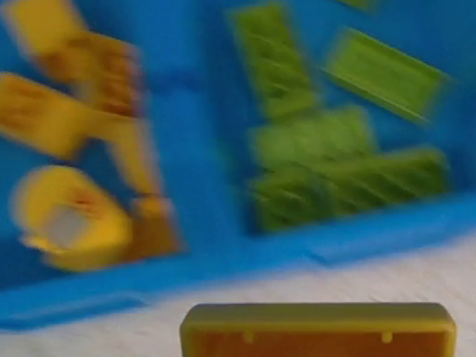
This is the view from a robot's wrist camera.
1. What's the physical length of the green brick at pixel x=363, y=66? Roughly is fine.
roughly 64mm
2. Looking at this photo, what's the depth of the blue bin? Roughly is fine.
roughly 262mm
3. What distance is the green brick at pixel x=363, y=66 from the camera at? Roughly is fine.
roughly 303mm
